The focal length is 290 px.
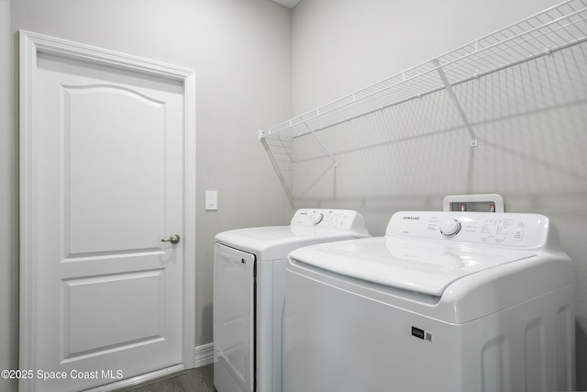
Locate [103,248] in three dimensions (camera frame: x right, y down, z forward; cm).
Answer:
(-118, 32, 181)

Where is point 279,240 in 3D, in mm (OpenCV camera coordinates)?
(-65, 201, 1338)

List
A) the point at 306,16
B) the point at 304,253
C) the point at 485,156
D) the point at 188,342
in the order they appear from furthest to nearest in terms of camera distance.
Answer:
the point at 306,16 → the point at 188,342 → the point at 485,156 → the point at 304,253

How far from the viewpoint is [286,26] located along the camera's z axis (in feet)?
8.29

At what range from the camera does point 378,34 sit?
1.71 metres

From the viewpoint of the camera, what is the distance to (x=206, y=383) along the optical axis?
1834 millimetres

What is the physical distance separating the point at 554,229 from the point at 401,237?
0.52 m

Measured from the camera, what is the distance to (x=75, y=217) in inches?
68.5

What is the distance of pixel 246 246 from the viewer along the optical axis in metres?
1.34

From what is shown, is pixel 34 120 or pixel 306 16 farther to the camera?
pixel 306 16

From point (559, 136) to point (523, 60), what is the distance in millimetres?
327

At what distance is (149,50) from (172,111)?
15.6 inches

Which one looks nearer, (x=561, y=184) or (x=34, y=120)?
(x=561, y=184)

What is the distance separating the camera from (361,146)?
1842mm

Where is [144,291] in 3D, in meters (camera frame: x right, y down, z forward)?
(-0.98, 0.63, 1.92)

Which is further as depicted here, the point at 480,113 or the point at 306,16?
the point at 306,16

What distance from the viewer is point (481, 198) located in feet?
4.02

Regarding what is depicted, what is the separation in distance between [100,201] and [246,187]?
0.96 metres

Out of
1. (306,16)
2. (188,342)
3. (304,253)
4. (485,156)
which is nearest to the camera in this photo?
(304,253)

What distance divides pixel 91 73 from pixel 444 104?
6.63 feet

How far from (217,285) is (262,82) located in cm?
161

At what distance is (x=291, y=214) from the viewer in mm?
2504

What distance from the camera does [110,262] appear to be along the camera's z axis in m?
1.82
